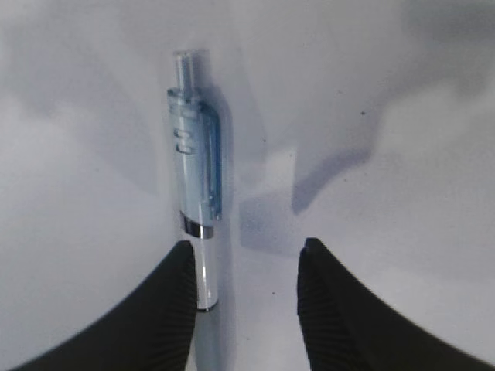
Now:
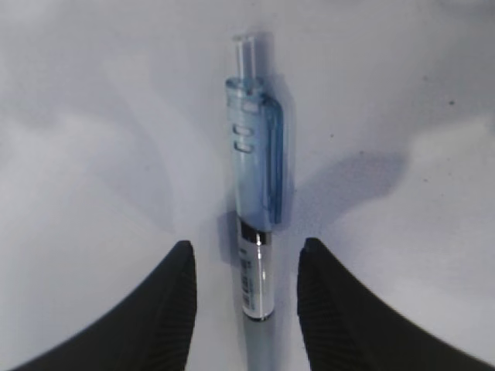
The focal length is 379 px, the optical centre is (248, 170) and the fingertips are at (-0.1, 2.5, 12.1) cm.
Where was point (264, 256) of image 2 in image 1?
[208, 249]
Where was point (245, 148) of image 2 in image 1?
[186, 149]
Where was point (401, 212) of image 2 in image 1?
[329, 209]
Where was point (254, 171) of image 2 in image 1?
[194, 171]
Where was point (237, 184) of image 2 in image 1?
[179, 182]
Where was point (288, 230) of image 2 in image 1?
[228, 225]
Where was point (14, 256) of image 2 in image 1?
out of view
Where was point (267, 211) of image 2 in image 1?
[209, 207]
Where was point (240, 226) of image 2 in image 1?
[183, 221]
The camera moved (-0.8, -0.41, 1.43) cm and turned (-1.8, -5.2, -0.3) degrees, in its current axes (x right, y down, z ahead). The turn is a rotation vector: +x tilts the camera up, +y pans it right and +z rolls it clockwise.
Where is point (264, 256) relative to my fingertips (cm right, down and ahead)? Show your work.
Match in image 1: (208, 249)
Lens distortion: small
Without the rotation = (208, 249) rotated by (1.8, 5.2, 0.3) degrees = (242, 236)
Disparity in x = 242 − 264 = -22 px
Pixels from centre = 242 − 248 = -6 px
Depth = (focal length × move right − pixels from centre × move ahead) / disparity = (379 × (-0.8) − (-6) × 1.43) / (-22) = (-303.2 − (-8.58)) / (-22) = -294.62 / (-22) = 13.4 cm
Right of the camera = (x − centre x) × depth / focal length = (264 − 248) × 13.4 / 379 = 0.6 cm
Down from the camera = (y − centre y) × depth / focal length = (256 − 170) × 13.4 / 379 = 3.0 cm
Offset = (right, down, depth) − fingertips = (0.6, 3.0, 13.4) − (-0.1, 2.5, 12.1) = (0.7, 0.5, 1.3) cm
Between the fingers? maybe
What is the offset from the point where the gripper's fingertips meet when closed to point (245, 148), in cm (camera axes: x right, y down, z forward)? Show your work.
Match in image 1: (186, 149)
Lens distortion: small
Without the rotation = (186, 149) rotated by (1.8, 5.2, 0.3) degrees = (221, 137)
Disparity in x = 221 − 245 = -24 px
Pixels from centre = 221 − 248 = -27 px
Depth = (focal length × move right − pixels from centre × move ahead) / disparity = (379 × (-0.8) − (-27) × 1.43) / (-24) = (-303.2 − (-38.61)) / (-24) = -264.59 / (-24) = 11.0 cm
Right of the camera = (x − centre x) × depth / focal length = (245 − 248) × 11.0 / 379 = -0.1 cm
Down from the camera = (y − centre y) × depth / focal length = (148 − 170) × 11.0 / 379 = -0.6 cm
Offset = (right, down, depth) − fingertips = (-0.1, -0.6, 11.0) − (-0.1, 2.5, 12.1) = (0.0, -3.1, -1.1) cm
Between the fingers? no
